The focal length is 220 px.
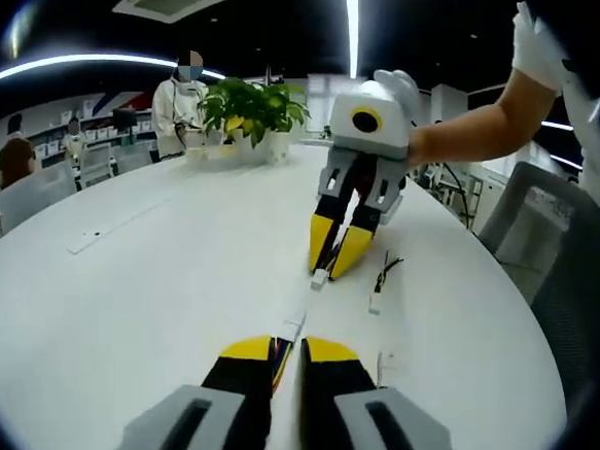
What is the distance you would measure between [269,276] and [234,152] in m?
0.56

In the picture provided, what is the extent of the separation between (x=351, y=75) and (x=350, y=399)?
223.67 inches

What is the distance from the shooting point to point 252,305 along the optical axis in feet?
0.49

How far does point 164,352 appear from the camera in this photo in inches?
3.88

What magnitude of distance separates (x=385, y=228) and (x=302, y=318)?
0.662 feet

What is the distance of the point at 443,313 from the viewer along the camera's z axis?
141 millimetres

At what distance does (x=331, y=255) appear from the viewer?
0.636 ft

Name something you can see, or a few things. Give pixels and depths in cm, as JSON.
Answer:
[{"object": "counter", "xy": [150, 278], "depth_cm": 16.1}, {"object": "white table", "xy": [119, 289], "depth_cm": 13.9}]

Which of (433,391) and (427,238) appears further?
(427,238)

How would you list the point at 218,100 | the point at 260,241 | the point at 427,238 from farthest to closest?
the point at 218,100 → the point at 427,238 → the point at 260,241

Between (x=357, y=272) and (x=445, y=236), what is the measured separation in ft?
0.63

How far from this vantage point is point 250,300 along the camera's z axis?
15.4 centimetres

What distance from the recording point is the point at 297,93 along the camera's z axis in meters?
0.65

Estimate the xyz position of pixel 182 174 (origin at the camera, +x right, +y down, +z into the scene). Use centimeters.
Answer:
(-35.7, -15.9, 58.5)

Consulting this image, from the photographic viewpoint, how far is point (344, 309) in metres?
0.15

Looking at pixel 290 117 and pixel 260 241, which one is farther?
pixel 290 117

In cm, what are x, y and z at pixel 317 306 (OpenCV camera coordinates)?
(1.3, 6.0, 15.2)

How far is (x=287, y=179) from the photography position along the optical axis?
51.8cm
